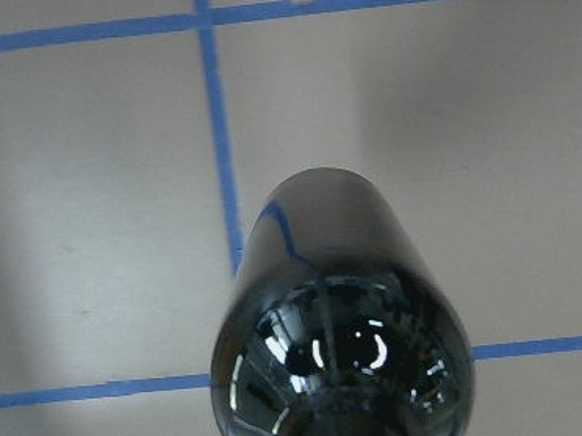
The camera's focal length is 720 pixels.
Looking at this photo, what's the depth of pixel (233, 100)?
452 millimetres

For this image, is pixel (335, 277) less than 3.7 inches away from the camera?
no

